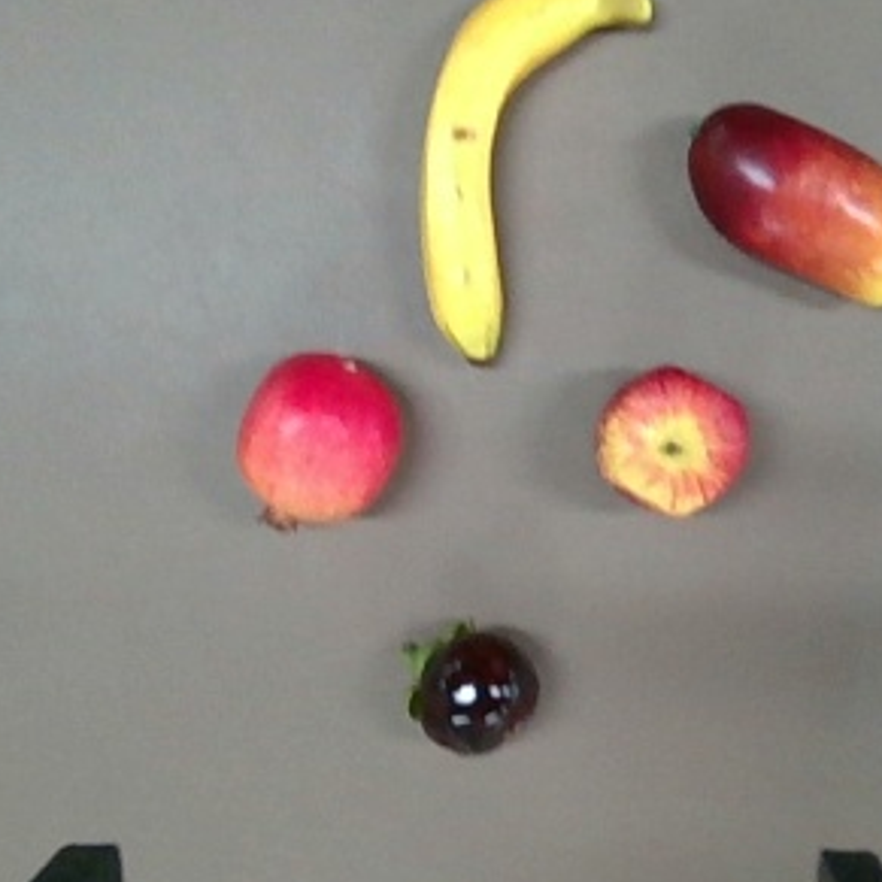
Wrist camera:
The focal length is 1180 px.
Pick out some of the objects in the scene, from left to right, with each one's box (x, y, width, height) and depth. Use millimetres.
1. red apple: [236, 352, 167, 178], 529 mm
2. red apple: [597, 367, 155, 148], 528 mm

